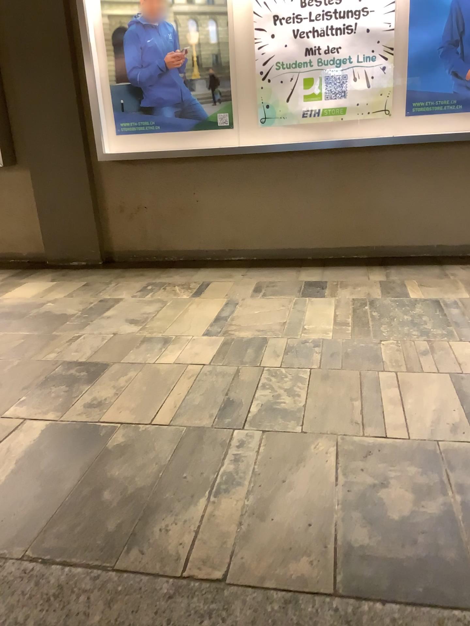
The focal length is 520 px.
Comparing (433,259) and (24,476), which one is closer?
(24,476)

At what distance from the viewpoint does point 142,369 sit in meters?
2.09

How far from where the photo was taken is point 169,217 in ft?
12.5

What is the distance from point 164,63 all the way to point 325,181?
131 centimetres

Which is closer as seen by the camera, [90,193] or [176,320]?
[176,320]

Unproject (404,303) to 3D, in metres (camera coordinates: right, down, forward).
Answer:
(0.87, -0.01, 2.67)

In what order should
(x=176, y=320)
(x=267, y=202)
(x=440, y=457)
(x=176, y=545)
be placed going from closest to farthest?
(x=176, y=545) → (x=440, y=457) → (x=176, y=320) → (x=267, y=202)

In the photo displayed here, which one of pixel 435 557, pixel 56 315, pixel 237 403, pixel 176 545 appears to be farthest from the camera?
pixel 56 315

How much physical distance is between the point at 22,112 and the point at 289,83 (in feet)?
6.22

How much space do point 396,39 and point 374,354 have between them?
210 centimetres

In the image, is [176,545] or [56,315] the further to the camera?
[56,315]

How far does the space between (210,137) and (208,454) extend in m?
2.55

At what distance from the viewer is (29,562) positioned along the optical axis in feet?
3.80

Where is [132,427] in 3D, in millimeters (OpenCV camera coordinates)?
(-327, 392, 1678)

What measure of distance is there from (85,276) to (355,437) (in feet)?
8.59

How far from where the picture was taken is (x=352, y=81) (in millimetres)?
3238

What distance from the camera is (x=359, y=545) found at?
115 centimetres

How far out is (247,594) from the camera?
105 centimetres

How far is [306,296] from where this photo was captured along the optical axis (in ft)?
9.48

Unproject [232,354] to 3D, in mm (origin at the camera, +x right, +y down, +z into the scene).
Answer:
(-6, 202, 2176)

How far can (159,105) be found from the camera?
11.5ft

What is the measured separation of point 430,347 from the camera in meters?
2.13

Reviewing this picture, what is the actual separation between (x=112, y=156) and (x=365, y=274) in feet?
6.34
